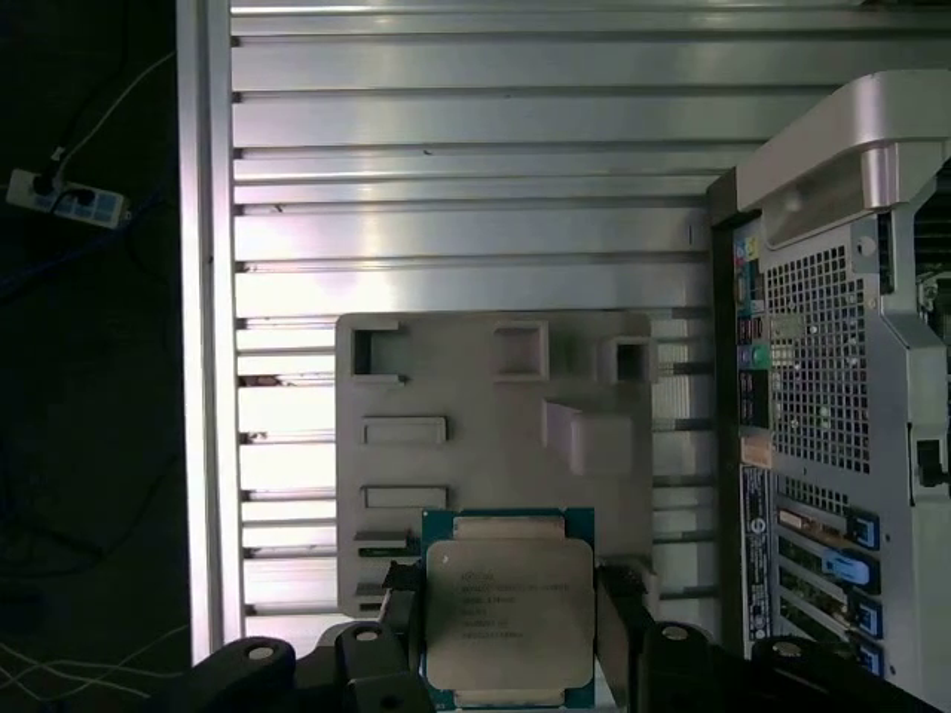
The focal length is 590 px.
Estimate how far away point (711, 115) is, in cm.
41.6
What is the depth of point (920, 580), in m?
0.245
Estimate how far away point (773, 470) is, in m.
0.357
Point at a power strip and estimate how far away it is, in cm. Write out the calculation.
Position in the image: (104, 211)
Endpoints: (62, 217), (71, 182)
Size in pixels = sqrt((71 - 62)^2 + (217 - 182)^2) = 36 px
Actual size: about 7.3 cm
Depth = focal length * actual size / size in pixels = 590 * 7.3 / 36 = 119.6 cm
